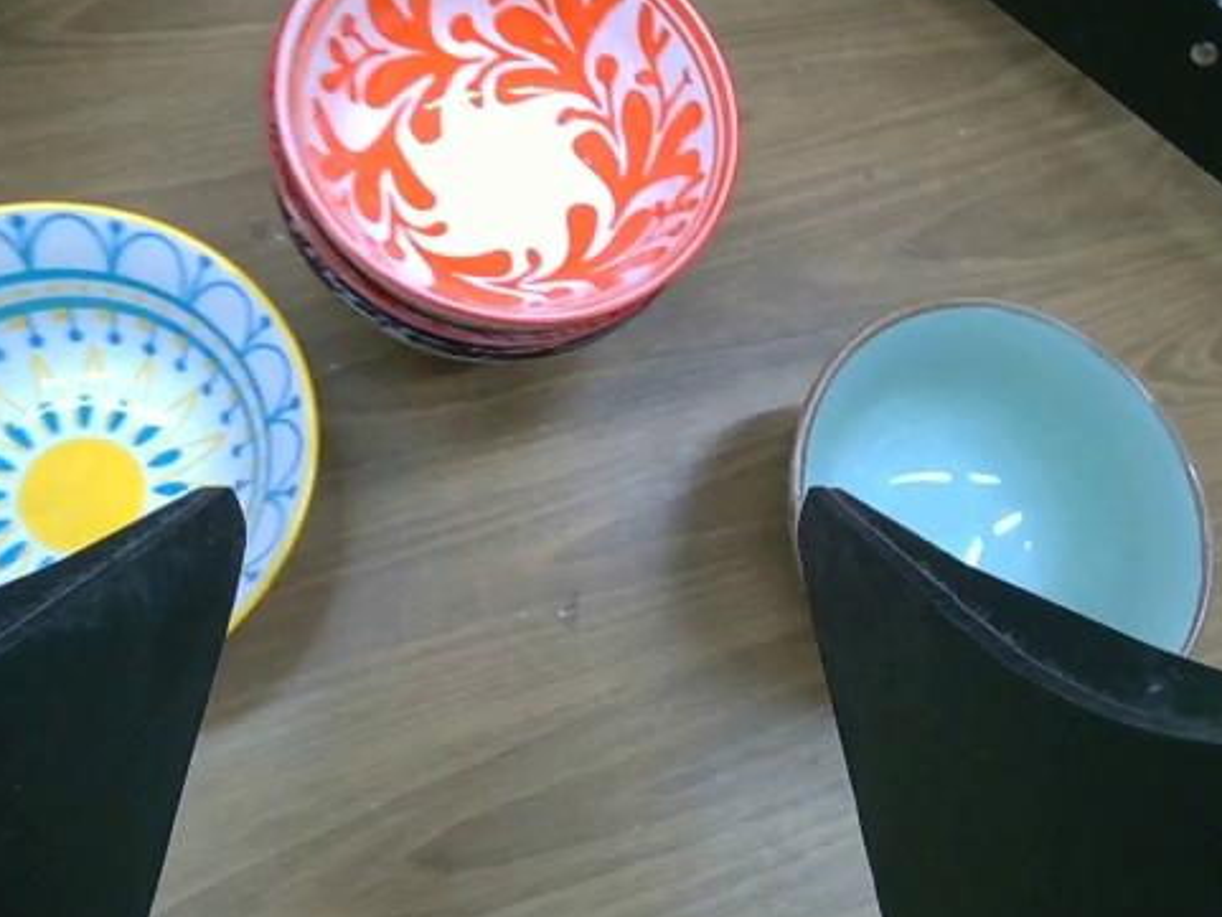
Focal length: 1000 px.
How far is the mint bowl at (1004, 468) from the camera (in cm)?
27.9
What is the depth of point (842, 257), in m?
0.348
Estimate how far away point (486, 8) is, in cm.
27.5
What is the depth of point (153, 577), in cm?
11.9
